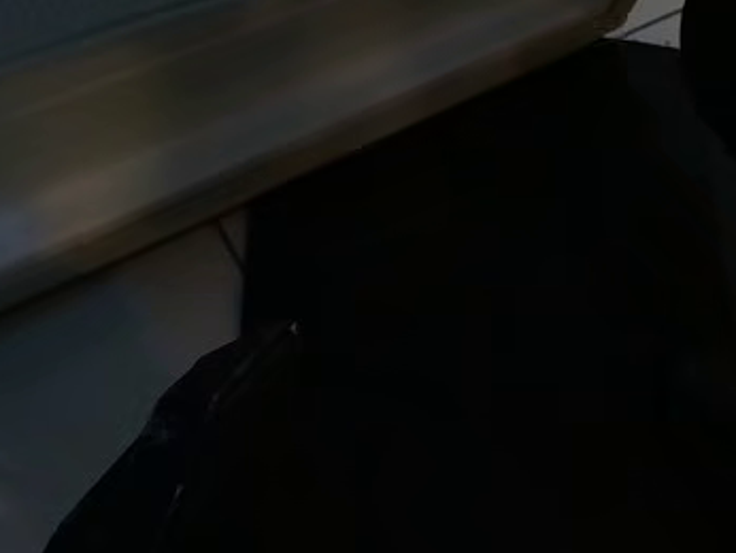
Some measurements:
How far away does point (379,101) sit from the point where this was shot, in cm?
51.6
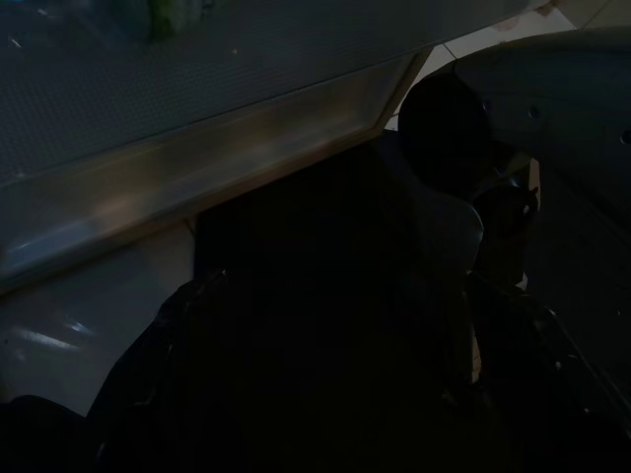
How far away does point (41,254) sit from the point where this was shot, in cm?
44.3
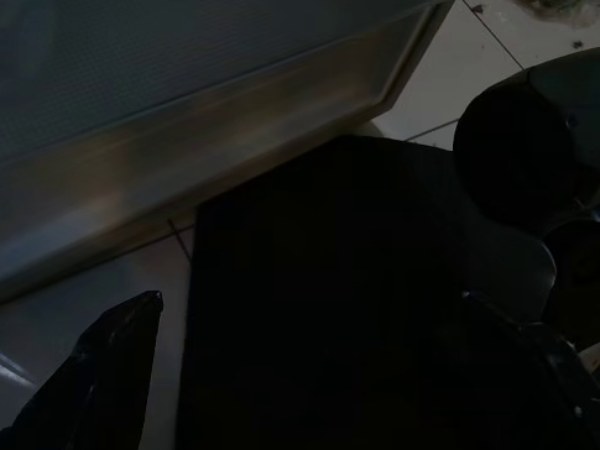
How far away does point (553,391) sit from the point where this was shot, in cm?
7.5
